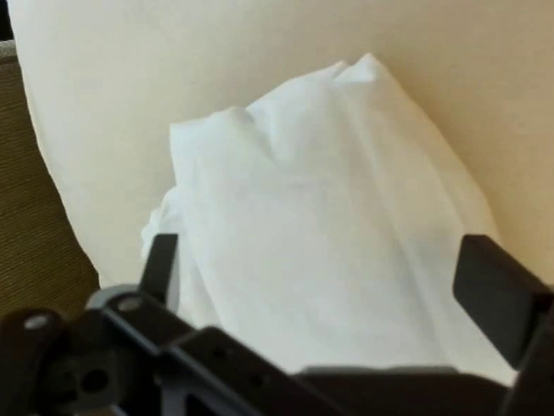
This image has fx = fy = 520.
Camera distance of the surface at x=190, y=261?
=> 223 mm
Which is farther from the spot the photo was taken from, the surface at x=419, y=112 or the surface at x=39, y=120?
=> the surface at x=39, y=120
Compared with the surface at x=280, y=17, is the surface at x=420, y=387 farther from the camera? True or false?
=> false
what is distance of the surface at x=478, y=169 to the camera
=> 195 mm
